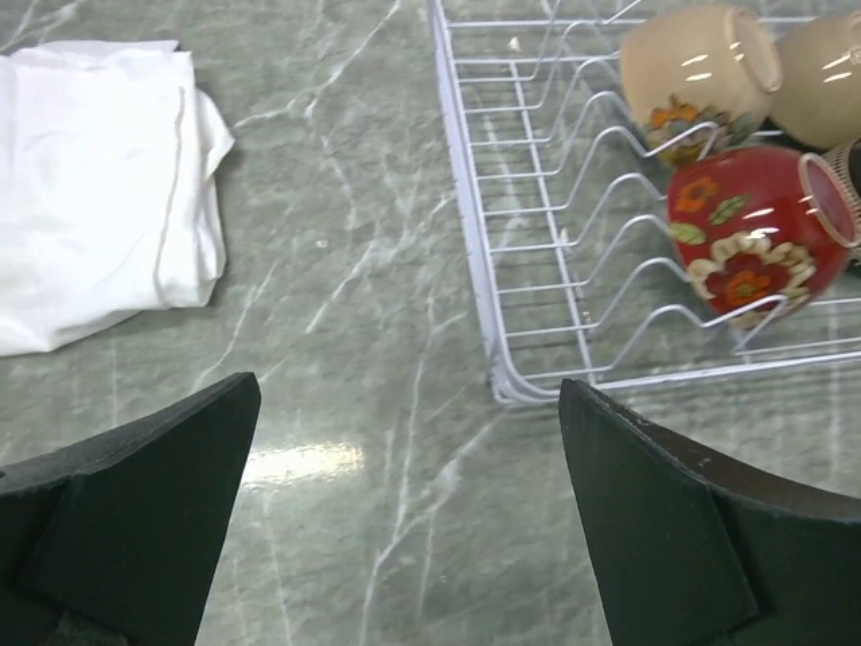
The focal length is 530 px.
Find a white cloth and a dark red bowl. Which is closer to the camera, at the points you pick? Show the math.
White cloth: pixel (115, 147), depth ≈ 34.4 cm
Dark red bowl: pixel (763, 228), depth ≈ 28.1 cm
Compare the depths: 28.1 < 34.4
Answer: dark red bowl
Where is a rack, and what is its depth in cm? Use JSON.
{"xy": [584, 295], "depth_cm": 37.9}
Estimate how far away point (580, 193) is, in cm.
40.9
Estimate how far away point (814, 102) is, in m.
0.397
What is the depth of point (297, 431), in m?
0.328
